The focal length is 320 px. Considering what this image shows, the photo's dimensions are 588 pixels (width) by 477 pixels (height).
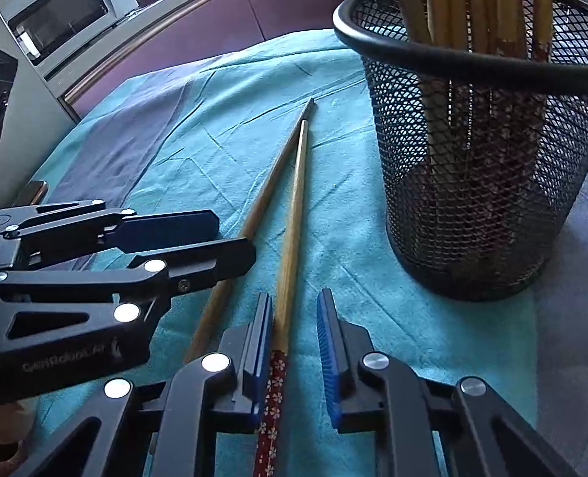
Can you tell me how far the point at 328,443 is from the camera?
9.8cm

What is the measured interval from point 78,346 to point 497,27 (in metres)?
0.152

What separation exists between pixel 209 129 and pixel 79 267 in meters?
0.147

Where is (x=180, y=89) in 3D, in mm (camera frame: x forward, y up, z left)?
(284, 148, 114)

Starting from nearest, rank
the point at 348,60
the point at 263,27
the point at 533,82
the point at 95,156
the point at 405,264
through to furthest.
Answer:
the point at 533,82, the point at 405,264, the point at 348,60, the point at 95,156, the point at 263,27

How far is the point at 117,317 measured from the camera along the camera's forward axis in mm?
75

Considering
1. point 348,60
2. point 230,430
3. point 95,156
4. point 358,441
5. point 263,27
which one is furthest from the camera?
point 263,27

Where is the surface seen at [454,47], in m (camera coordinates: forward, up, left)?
(0.084, 0.064, -0.054)

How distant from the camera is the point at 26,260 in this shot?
4.14 inches

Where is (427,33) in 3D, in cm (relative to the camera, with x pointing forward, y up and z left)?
(8.2, 6.6, -4.4)

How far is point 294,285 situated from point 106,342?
86 millimetres

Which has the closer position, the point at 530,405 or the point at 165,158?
the point at 530,405

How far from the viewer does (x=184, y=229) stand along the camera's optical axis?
0.518 ft

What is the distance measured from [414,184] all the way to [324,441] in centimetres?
9.3

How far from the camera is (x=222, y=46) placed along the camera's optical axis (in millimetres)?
829

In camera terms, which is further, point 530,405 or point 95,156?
point 95,156

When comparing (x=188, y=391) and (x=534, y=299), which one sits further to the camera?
(x=534, y=299)

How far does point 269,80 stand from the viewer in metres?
0.246

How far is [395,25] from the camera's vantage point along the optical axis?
8.7 centimetres

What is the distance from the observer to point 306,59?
0.244 m

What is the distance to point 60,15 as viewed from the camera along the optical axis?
20.50 inches

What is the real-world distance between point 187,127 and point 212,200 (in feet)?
0.338

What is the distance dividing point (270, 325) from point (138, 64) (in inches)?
29.79
